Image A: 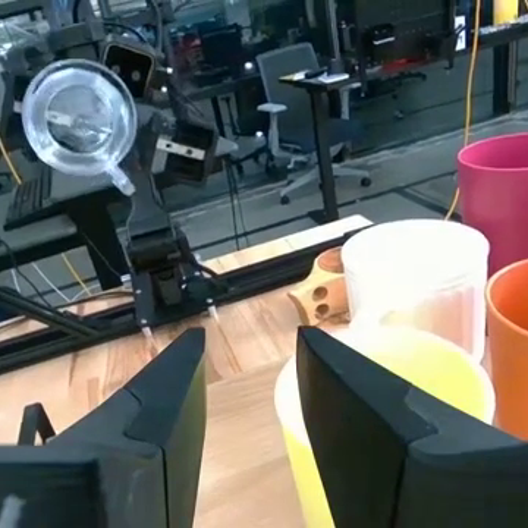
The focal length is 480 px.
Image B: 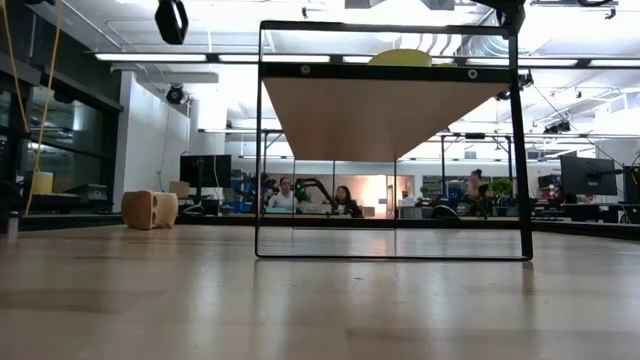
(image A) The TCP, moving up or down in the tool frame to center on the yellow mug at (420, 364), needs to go 0.064 m down.
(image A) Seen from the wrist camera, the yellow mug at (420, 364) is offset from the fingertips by 0.085 m right.
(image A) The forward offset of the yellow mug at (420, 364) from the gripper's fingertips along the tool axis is 0.092 m.
